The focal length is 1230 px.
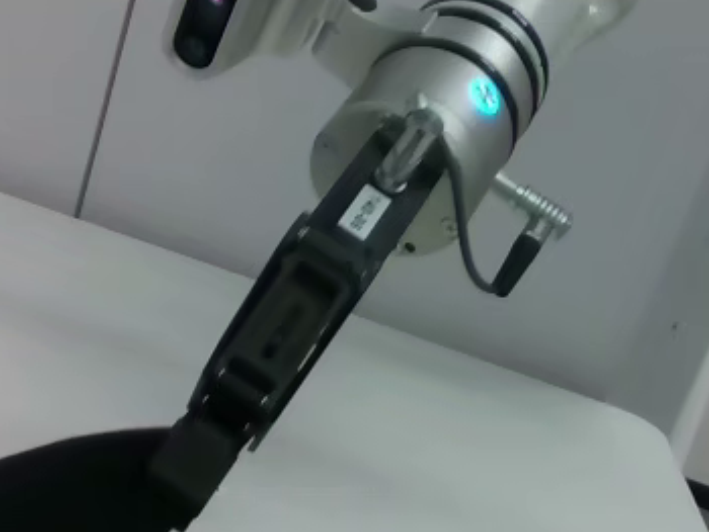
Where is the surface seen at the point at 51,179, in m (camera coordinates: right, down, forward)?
(-0.209, -0.060, 0.853)

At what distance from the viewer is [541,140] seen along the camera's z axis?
828 mm

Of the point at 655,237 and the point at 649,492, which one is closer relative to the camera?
the point at 649,492

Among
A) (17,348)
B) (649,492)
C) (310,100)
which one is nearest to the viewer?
(17,348)

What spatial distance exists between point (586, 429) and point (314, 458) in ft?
0.80

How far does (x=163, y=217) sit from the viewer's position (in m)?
0.86

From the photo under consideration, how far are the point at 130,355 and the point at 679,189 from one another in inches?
15.66

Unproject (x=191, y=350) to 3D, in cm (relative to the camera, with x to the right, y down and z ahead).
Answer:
(-9.0, 4.7, 67.4)

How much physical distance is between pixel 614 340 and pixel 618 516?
226mm

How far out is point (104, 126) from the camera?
84.3cm

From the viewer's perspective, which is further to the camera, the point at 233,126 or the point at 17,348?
the point at 233,126

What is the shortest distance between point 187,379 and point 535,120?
1.051 ft

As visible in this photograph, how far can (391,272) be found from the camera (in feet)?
2.80

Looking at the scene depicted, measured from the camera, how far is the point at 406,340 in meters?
0.83

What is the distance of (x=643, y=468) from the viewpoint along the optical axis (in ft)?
2.43

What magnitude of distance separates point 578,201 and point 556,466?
8.54 inches

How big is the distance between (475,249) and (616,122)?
12.5 cm

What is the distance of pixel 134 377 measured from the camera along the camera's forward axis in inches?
24.12

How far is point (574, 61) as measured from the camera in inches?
32.04

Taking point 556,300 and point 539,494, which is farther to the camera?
point 556,300

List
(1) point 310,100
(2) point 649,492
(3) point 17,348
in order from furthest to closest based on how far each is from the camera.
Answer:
(1) point 310,100
(2) point 649,492
(3) point 17,348

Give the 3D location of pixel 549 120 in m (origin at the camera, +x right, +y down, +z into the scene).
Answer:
(0.129, -0.096, 0.824)

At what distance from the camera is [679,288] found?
6.790ft
